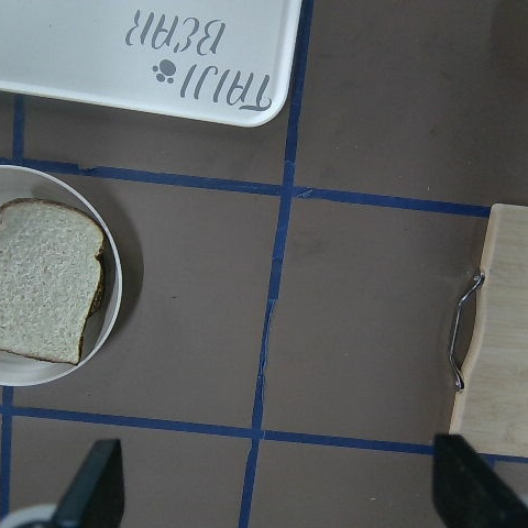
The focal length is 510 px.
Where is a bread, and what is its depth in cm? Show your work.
Pixel: (32, 288)
Edges: (12, 352), (58, 203)
Apparent size = sqrt((58 - 12)^2 + (352 - 203)^2) = 156 px
Actual size: about 13.2 cm
Depth = focal length * actual size / apparent size = 510 * 13.2 / 156 = 43.2 cm
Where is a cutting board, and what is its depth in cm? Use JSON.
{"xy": [521, 406], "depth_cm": 48.0}
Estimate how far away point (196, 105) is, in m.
0.448
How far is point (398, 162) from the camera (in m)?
0.460
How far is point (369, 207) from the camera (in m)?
0.466
